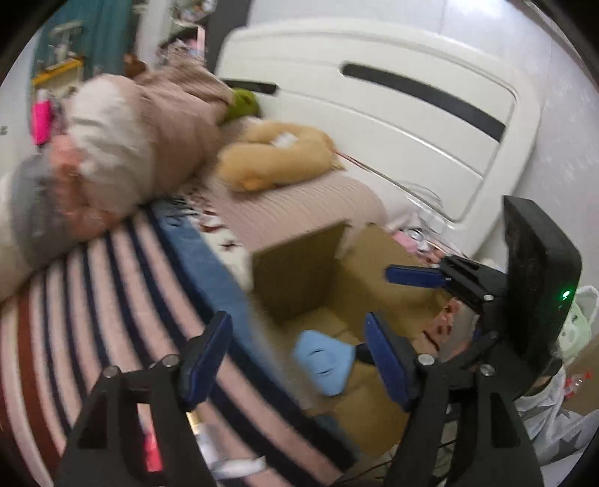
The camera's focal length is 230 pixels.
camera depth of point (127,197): 41.2 cm.
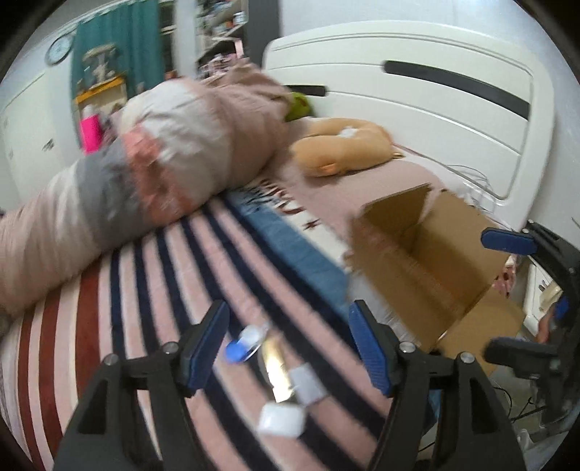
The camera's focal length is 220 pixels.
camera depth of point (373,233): 19.5 cm.
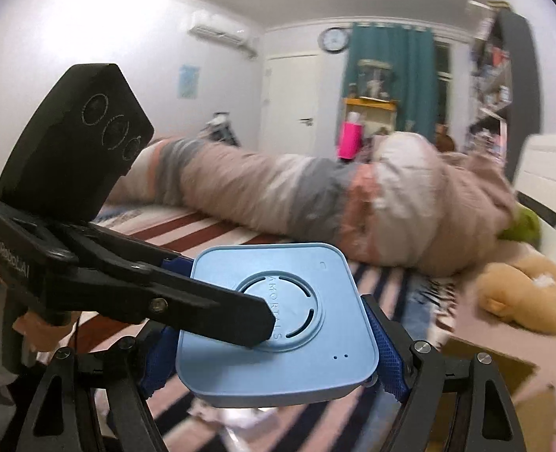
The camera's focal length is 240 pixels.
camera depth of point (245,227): 79.4 cm.
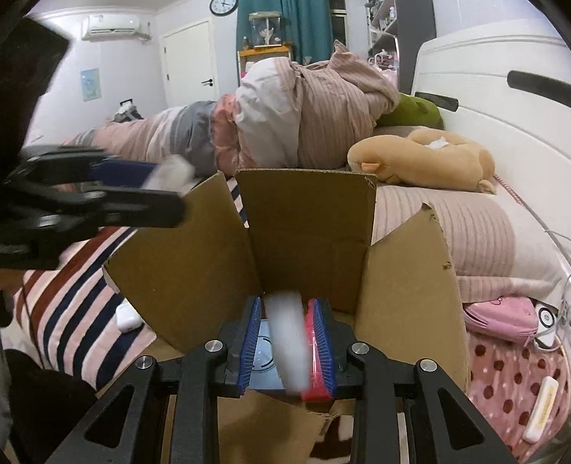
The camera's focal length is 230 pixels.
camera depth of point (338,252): 22.3 cm.
